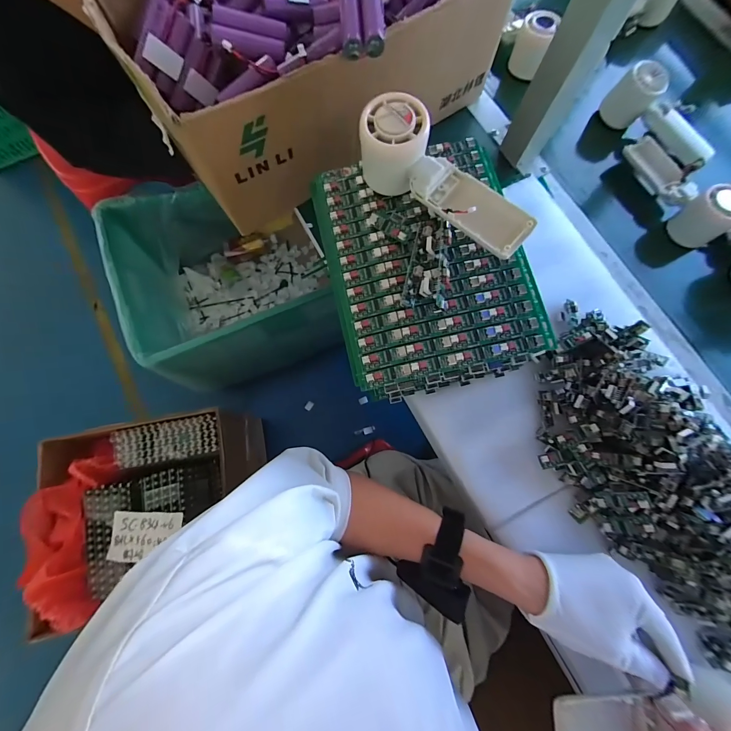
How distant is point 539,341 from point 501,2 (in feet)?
1.282

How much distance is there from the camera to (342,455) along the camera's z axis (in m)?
1.151

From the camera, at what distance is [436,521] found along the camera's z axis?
304mm

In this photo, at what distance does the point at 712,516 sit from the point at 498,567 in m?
0.196

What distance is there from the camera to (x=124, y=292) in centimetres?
78.0

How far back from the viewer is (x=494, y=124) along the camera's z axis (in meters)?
0.468

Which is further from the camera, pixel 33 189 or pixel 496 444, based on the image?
pixel 33 189

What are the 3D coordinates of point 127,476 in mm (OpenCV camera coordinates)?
(-535, 249, 726)

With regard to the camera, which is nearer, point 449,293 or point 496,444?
point 449,293

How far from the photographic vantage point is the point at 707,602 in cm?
28.7

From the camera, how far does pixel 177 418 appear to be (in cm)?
74.7

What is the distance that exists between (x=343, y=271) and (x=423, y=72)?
10.42 inches

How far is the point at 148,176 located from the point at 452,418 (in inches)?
35.41

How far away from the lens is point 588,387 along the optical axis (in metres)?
0.328

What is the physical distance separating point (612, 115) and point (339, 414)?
0.955 meters

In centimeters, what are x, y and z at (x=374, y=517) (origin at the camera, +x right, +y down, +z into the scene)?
(0.9, 15.2, 32.4)

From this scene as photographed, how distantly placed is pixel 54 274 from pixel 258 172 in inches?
76.25

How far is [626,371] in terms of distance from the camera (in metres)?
0.315

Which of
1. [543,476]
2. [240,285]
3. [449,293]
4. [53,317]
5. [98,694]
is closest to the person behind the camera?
[98,694]

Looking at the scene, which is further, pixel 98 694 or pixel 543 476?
pixel 543 476

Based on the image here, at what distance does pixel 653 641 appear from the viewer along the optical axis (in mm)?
263

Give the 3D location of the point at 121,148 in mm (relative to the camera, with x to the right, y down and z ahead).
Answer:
(-534, -476, 708)

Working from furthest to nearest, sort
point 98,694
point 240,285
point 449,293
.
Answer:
1. point 240,285
2. point 449,293
3. point 98,694
